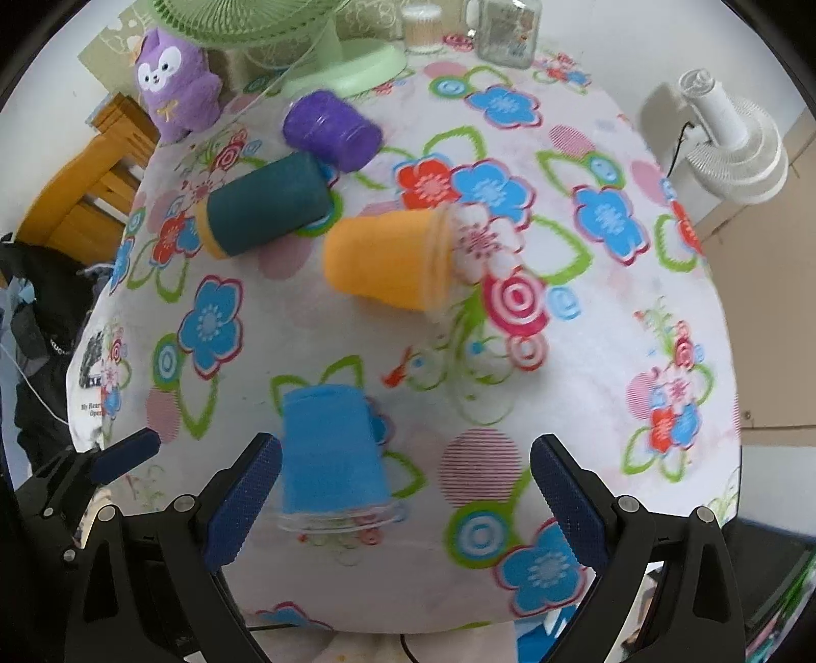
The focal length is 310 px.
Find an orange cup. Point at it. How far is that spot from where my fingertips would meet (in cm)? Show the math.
Where the fingertips would meet: at (408, 435), depth ≈ 12.9 cm
Orange cup: at (392, 258), depth ≈ 17.1 cm
Ahead = object depth - fingertip depth = 17.1 - 12.9 = 4.2 cm
Right of the fingertips ≈ -0.8 cm
Down from the fingertips ≈ -8.7 cm
Straight-line distance = √(ahead² + right² + down²) = √(4.2² + (-0.8)² + (-8.7)²) = 9.7 cm
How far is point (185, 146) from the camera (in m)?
0.314
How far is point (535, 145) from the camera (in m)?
0.242
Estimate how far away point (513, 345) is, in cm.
21.2
